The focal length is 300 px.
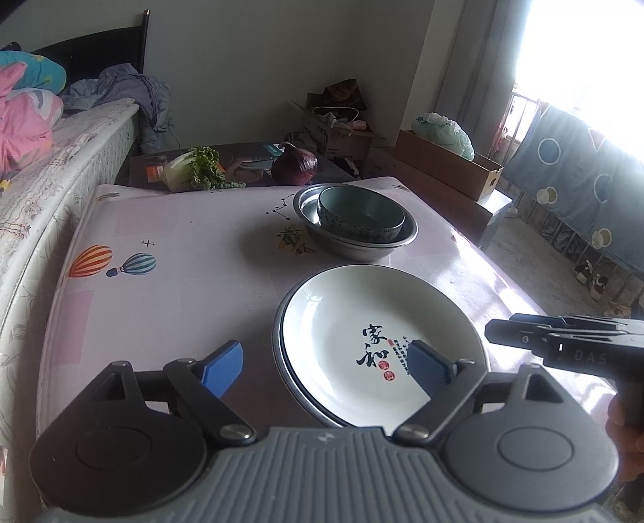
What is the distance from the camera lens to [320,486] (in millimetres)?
45

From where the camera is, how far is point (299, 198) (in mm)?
393

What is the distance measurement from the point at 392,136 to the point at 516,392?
1.664 metres

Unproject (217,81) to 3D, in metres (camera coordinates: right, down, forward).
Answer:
(-0.622, -1.122, 1.399)

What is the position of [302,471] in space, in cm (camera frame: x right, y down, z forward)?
(-0.4, 3.8, 4.9)

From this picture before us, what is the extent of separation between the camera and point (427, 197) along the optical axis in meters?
1.052

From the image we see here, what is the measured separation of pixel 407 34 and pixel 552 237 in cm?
186.6

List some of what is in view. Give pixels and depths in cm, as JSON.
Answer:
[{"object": "shallow steel plate", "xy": [277, 326], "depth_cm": 23.8}, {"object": "teal bowl", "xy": [360, 213], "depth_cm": 42.4}, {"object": "white plate", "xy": [362, 322], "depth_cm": 28.8}, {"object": "leafy cabbage", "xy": [193, 171], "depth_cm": 49.8}, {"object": "purple cabbage", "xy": [296, 167], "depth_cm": 59.4}, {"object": "steel basin", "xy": [354, 248], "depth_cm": 34.0}]

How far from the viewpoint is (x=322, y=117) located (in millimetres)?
1568

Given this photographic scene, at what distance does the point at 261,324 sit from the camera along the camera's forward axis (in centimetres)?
28.1

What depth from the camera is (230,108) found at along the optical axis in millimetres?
1547

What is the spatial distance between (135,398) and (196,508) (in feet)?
0.137

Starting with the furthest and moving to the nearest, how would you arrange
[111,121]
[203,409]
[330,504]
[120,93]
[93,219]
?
[120,93] → [111,121] → [93,219] → [203,409] → [330,504]

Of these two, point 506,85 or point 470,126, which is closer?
point 506,85

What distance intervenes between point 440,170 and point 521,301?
733 mm

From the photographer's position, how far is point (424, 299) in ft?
1.006

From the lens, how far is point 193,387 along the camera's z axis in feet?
0.255

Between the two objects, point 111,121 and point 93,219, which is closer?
point 93,219
